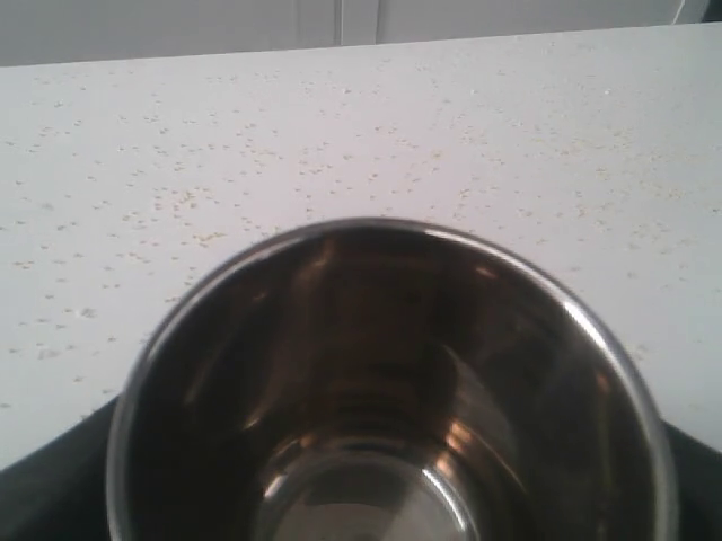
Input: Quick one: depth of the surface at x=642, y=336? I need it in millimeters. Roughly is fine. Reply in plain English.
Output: Roughly 217 millimeters.
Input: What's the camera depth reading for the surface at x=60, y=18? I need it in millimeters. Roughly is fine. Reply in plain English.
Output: About 711 millimeters from the camera.
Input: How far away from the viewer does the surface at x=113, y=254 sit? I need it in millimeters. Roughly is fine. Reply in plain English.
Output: Roughly 237 millimeters.
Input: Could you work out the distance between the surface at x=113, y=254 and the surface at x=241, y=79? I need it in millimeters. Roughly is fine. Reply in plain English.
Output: Roughly 170 millimeters in a straight line.
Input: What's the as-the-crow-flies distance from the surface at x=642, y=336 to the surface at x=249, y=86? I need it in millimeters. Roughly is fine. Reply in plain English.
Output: That's roughly 264 millimeters.
